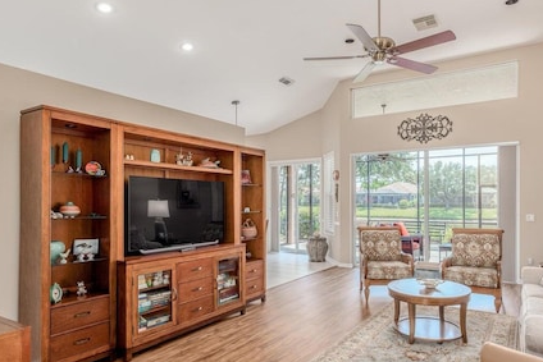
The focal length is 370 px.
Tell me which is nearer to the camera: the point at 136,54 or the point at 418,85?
the point at 136,54

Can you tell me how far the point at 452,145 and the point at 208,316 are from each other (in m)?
4.92

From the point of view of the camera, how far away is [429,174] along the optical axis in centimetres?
689

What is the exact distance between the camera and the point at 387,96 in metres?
7.03

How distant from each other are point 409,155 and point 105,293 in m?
5.87

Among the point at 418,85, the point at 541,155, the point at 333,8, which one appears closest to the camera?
the point at 333,8

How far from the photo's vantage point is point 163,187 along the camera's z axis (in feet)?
12.8

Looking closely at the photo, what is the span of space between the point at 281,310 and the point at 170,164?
2.20 meters

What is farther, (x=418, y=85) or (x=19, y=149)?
(x=418, y=85)

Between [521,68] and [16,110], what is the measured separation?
672cm

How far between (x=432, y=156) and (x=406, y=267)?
2.96 meters

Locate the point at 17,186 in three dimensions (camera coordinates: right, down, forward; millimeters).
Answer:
(-2144, 63, 3427)

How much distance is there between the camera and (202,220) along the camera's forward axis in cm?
431

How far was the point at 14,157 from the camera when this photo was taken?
11.5 ft

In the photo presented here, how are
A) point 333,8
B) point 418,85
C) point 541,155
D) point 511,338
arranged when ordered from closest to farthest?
point 511,338 → point 333,8 → point 541,155 → point 418,85

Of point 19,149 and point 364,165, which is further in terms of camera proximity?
point 364,165

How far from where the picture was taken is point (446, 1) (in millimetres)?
4357

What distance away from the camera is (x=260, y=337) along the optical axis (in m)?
3.67

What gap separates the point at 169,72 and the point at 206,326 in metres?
3.37

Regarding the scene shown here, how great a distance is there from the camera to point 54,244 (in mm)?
3216

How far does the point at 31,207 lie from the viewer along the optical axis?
10.3 ft

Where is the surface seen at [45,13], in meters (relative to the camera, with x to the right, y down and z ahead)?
(-2.08, -1.55, 3.86)

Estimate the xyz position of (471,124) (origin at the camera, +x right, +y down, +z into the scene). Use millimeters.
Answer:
(3433, -955, 6062)
